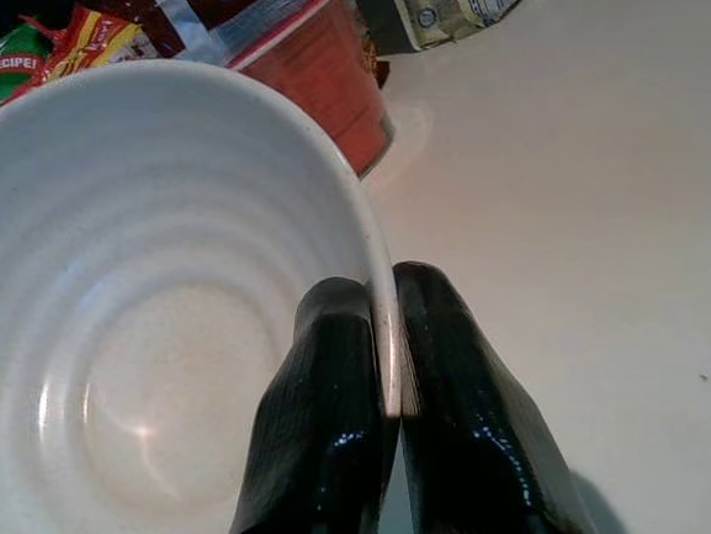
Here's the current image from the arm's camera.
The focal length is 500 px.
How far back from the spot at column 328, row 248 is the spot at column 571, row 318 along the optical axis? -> Roughly 1.2 inches.
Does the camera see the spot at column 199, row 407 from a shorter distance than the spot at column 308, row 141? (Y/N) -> N.
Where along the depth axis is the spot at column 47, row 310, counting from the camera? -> Roughly 5.7 inches.
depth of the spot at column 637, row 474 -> Roughly 4.2 inches.
